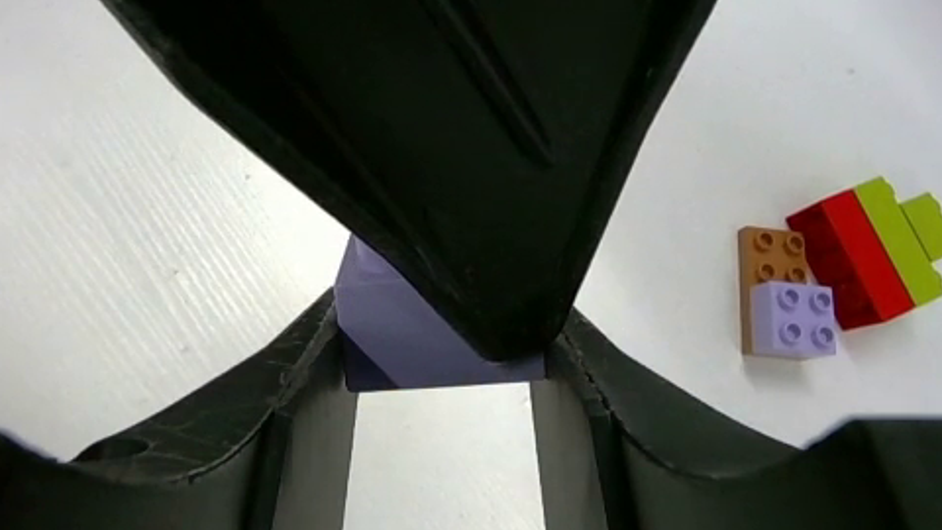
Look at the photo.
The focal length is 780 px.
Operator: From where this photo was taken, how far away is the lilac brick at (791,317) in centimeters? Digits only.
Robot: 35.1
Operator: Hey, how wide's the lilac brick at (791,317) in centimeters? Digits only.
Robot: 3.5
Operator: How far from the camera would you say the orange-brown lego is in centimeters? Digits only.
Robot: 37.9
